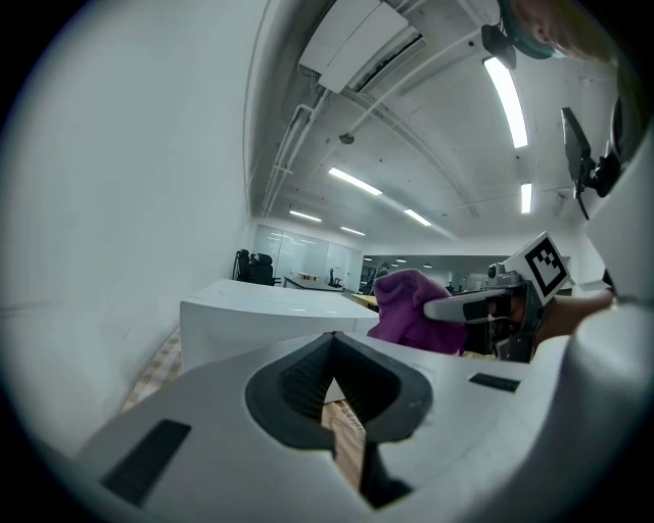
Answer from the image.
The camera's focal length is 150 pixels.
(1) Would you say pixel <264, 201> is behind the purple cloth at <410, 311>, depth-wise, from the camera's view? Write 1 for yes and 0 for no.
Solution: 1
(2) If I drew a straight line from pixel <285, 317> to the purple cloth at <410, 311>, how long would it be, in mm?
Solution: Approximately 216 mm.
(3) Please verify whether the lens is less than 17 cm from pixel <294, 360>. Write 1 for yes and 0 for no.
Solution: 1
